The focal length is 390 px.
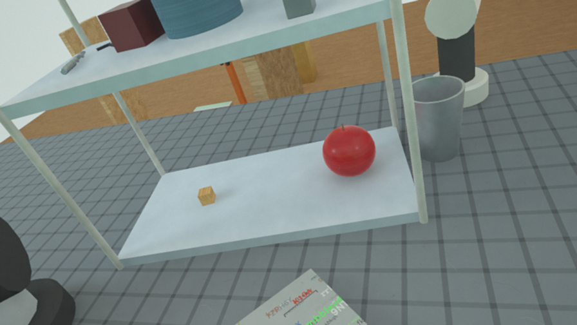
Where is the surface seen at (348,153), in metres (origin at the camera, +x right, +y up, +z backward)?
(0.073, 0.011, -0.473)

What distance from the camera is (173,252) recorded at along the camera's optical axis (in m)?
0.497

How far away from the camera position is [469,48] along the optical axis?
55.9 cm

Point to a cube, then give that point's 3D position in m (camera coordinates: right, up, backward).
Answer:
(207, 195), at (-0.115, -0.047, -0.546)

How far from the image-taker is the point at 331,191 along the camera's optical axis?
500mm

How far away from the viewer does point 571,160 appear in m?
0.445

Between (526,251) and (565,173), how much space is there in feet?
0.419

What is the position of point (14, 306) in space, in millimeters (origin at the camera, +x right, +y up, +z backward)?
(-300, -157, -422)

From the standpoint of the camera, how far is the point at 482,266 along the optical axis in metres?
0.369

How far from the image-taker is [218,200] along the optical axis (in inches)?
21.94

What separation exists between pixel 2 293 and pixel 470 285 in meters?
0.454

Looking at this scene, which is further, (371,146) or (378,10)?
(371,146)

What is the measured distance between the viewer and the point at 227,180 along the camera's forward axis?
1.942ft

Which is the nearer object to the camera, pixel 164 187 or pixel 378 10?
pixel 378 10

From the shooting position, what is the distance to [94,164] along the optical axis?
82.3 cm

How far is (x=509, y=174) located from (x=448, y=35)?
8.36 inches

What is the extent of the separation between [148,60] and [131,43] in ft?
0.268

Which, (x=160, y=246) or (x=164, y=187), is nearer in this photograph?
(x=160, y=246)

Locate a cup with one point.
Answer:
(438,116)

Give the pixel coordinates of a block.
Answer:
(132,25)
